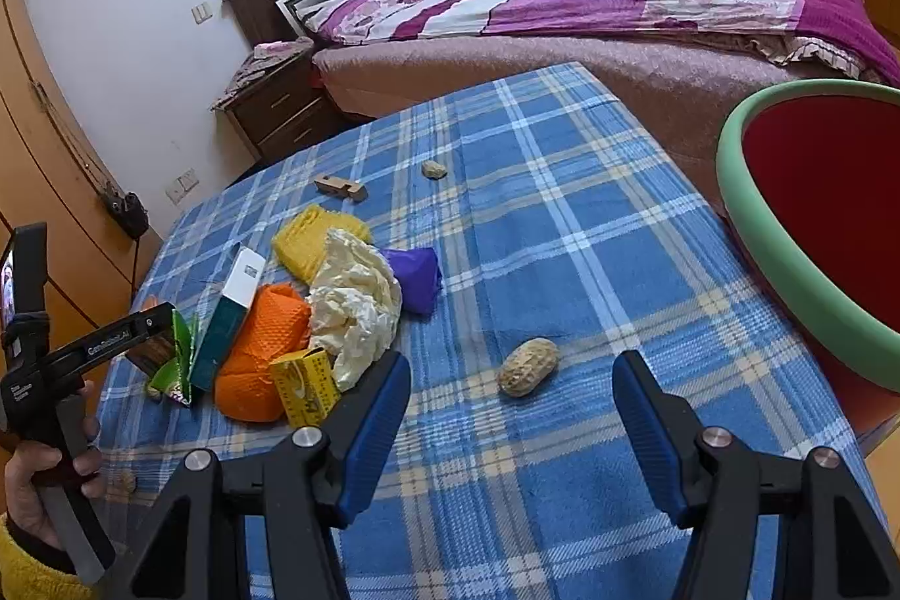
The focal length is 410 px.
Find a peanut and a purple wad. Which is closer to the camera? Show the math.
Peanut: pixel (529, 365), depth ≈ 16.3 cm
Purple wad: pixel (412, 277), depth ≈ 20.5 cm
Compare the depths: 16.3 < 20.5
Closer to the camera: peanut
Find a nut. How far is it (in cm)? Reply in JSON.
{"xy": [434, 170], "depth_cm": 30.0}
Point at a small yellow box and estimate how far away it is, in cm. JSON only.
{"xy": [304, 387], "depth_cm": 15.8}
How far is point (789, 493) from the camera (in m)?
0.058
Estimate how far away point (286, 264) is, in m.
0.268
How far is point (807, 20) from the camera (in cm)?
41.7
